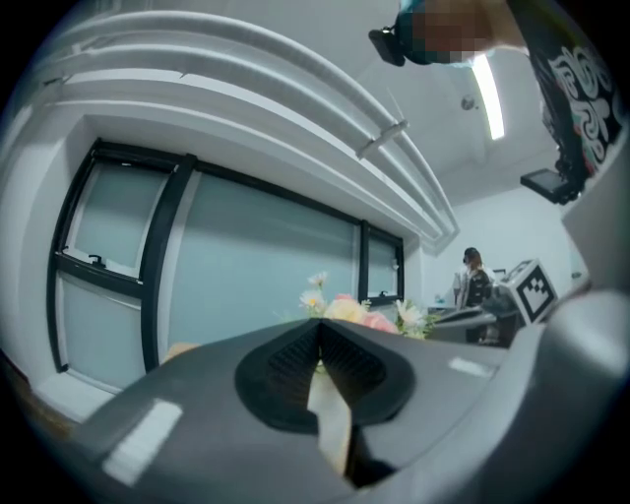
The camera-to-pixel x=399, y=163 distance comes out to 106.8 centimeters.
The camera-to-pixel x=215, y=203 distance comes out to 91.4 centimeters.
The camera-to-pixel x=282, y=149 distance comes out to 87.3 centimeters.
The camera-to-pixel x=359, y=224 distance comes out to 165.4 centimeters.
